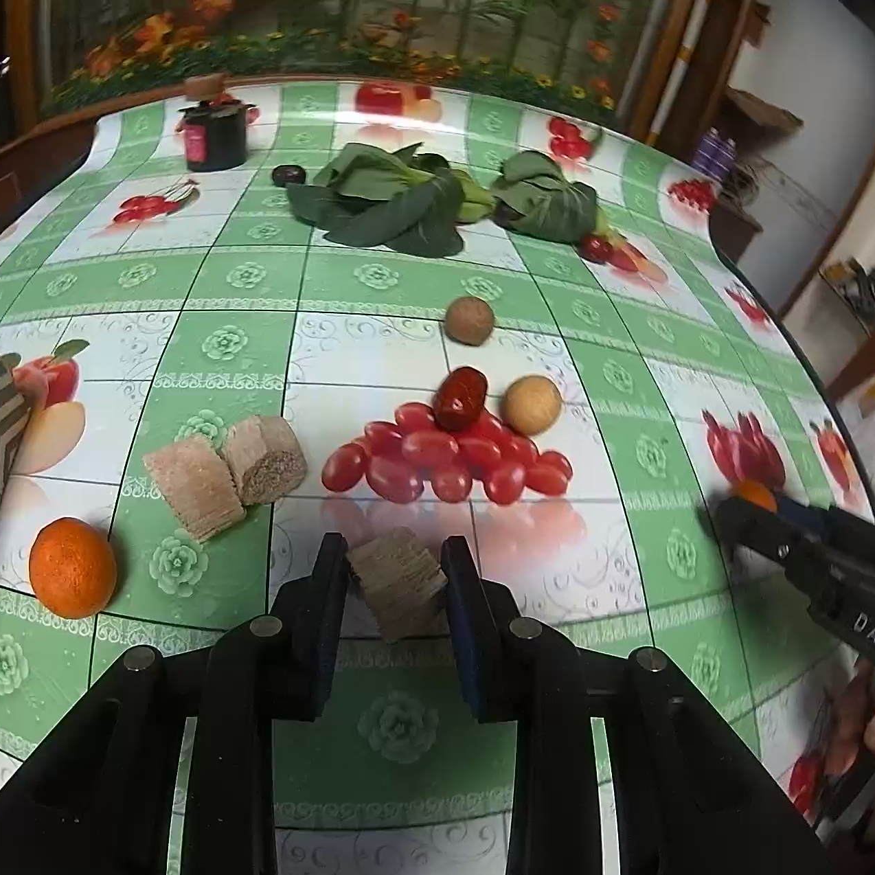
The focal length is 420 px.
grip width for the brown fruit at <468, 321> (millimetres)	22
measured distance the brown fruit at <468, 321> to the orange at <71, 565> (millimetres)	174
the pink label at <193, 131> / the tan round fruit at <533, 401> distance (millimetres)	341
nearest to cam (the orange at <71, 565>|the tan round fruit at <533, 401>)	orange
